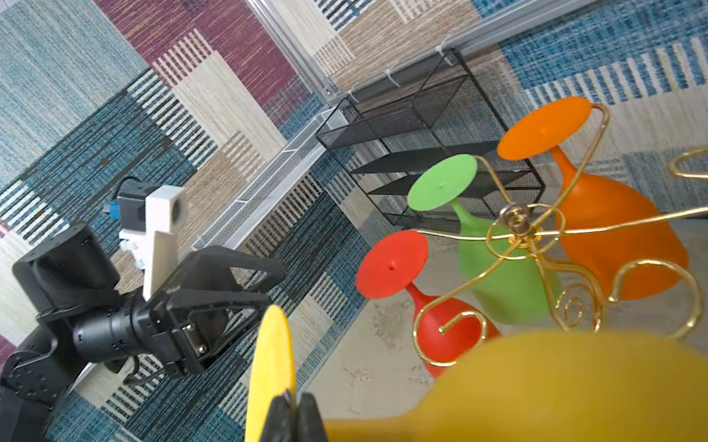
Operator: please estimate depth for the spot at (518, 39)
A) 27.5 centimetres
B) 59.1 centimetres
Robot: B
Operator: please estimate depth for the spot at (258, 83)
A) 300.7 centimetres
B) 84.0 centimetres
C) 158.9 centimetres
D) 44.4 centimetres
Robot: B
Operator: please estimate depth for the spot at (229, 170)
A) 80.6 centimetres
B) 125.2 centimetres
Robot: A
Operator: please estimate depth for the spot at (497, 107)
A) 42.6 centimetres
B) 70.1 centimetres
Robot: B
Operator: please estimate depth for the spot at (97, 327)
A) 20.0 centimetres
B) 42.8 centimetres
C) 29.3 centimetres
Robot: C
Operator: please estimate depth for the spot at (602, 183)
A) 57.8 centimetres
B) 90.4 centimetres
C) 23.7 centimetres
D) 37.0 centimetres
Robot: D
